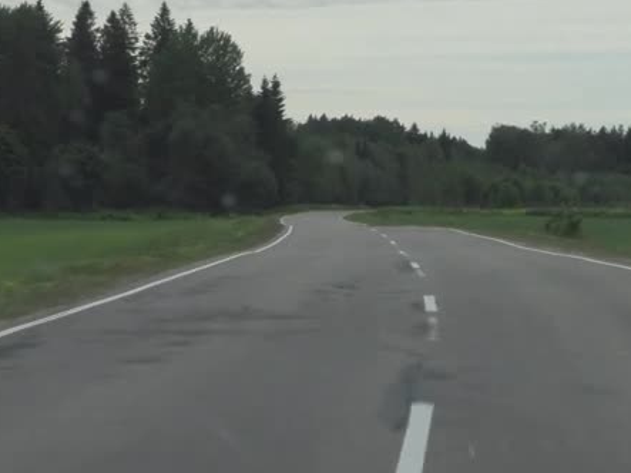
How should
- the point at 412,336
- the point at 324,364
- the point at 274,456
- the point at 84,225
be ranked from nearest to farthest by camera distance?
the point at 274,456, the point at 324,364, the point at 412,336, the point at 84,225

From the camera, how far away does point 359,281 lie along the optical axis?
1877 cm

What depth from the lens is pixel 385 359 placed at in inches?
392

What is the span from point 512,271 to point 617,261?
16.1 feet

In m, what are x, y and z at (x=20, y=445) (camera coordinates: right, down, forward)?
(-1.87, 1.32, 6.69)

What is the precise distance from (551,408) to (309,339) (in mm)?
3991

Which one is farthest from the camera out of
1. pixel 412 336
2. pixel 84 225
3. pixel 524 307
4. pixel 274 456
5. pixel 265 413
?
pixel 84 225

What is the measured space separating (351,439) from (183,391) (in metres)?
2.09

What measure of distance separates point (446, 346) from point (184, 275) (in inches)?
408

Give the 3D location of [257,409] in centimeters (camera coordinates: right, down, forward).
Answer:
(-43, 127, 771)

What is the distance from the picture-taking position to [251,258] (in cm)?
2634

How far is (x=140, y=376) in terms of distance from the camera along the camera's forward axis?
29.9ft

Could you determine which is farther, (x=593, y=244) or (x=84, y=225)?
(x=84, y=225)

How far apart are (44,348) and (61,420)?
340 centimetres

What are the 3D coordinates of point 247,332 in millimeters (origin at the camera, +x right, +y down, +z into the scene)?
(-772, 1086, 11878)

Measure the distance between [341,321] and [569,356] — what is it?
3.55m

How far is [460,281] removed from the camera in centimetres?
1860

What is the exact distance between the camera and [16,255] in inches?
1322

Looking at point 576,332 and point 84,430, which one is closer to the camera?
point 84,430

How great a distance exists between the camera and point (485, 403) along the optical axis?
790cm

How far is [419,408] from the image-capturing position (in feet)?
25.5

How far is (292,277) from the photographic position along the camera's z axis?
1973 centimetres

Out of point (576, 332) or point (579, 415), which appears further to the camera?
point (576, 332)
